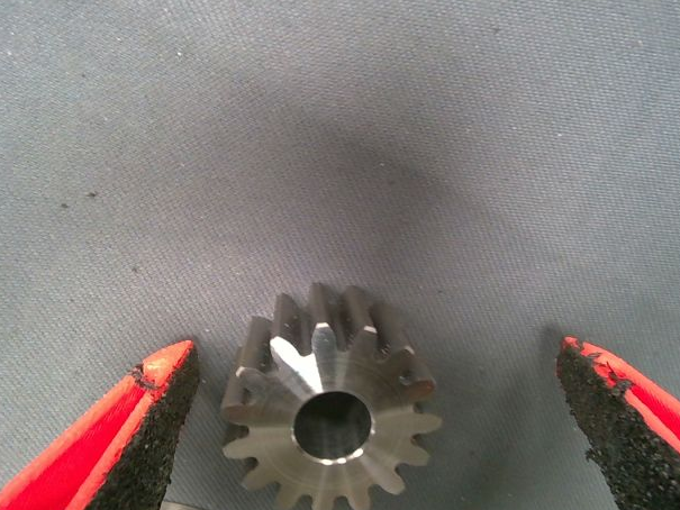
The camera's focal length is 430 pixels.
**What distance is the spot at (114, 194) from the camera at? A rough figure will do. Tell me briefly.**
The depth is 9 centimetres.

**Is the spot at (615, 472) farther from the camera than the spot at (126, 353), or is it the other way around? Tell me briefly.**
the spot at (126, 353)

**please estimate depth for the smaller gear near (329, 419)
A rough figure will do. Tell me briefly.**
Its depth is about 9 centimetres.

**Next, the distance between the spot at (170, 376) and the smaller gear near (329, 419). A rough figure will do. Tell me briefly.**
Around 3 centimetres.

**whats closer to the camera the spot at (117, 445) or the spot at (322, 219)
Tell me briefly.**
The spot at (117, 445) is in front.

